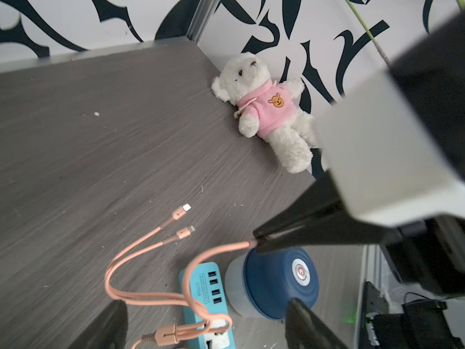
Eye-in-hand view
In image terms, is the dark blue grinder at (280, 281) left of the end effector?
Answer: Nope.
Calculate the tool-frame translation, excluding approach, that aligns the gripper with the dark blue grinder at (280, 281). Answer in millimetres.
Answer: It's 89 millimetres right and 114 millimetres down.
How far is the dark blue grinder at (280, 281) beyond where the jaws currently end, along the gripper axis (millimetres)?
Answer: Estimated 116 millimetres.
